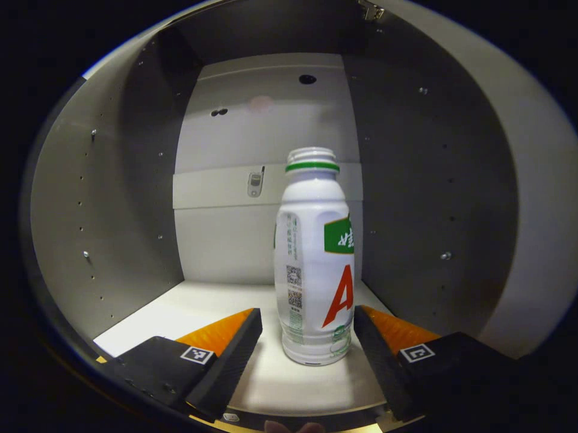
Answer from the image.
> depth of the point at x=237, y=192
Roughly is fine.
approximately 0.32 metres
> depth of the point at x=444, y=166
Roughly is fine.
approximately 0.11 metres
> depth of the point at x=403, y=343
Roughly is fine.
approximately 0.07 metres
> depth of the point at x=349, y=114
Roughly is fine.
approximately 0.32 metres
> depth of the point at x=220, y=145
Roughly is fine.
approximately 0.33 metres
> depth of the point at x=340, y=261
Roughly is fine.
approximately 0.11 metres
